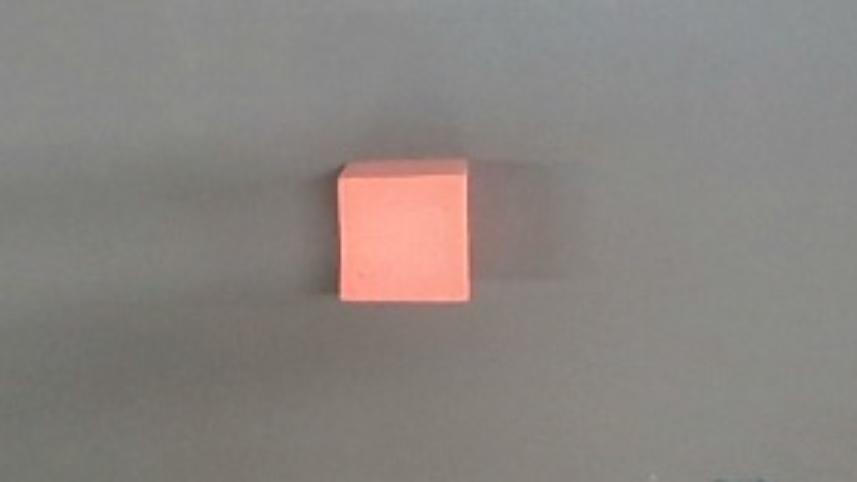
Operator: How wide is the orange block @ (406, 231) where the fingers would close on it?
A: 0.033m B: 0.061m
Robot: B
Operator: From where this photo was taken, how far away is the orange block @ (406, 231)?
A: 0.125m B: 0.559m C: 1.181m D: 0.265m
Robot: B
